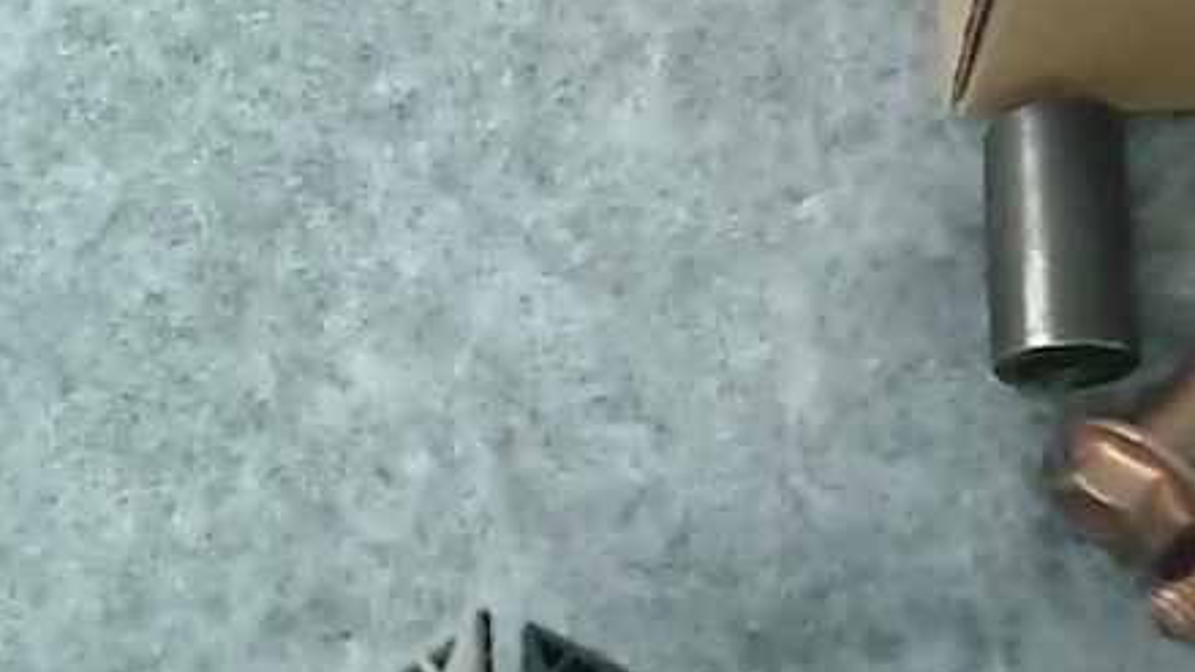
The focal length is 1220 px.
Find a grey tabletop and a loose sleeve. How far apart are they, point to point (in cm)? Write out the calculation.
Grey tabletop: at (170, 227), depth ≈ 18.0 cm
Loose sleeve: at (1060, 238), depth ≈ 15.2 cm
Offset in the image plane ≈ 12.0 cm
Depth offset = 18.0 - 15.2 = 2.8 cm
Total distance = √(offset in the image plane² + depth offset²) = √(12.0² + 2.8²) = 12.3 cm
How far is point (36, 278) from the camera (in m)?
0.181
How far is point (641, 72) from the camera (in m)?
0.178
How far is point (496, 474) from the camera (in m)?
0.166
